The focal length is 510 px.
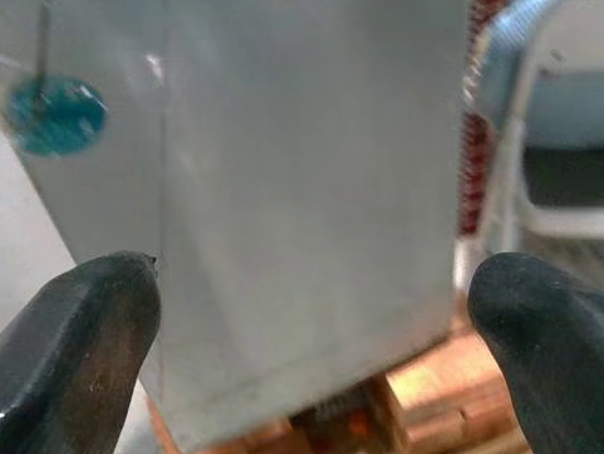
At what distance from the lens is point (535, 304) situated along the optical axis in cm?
8.4

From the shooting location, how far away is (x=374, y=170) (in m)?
0.58

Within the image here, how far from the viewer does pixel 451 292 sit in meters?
0.77

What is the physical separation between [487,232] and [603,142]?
0.713 ft

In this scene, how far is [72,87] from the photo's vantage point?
1.339ft

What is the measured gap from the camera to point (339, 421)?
89.4 cm

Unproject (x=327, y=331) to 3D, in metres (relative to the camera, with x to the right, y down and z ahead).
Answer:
(0.034, 0.141, 0.691)

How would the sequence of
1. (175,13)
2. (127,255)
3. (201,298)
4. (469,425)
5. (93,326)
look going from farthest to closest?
(469,425), (201,298), (175,13), (127,255), (93,326)

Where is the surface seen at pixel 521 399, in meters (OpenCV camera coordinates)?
(0.039, 0.030, 0.090)

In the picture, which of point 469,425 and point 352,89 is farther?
point 469,425

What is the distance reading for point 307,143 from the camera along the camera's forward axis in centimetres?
52.6

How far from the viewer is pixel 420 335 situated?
0.79 m

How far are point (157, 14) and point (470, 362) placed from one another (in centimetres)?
63.4

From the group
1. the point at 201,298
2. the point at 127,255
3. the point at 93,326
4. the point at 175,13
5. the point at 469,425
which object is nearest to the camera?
the point at 93,326

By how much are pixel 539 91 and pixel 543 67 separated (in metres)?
0.06

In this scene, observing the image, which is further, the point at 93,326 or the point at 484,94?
the point at 484,94

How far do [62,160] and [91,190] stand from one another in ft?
0.12

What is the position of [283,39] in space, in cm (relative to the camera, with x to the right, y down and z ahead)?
(-1.7, -16.5, 46.0)

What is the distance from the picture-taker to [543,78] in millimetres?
704

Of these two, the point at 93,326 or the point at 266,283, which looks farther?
the point at 266,283

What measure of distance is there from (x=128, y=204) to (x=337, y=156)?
8.56 inches

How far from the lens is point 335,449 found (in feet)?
2.82

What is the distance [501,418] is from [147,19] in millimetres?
782
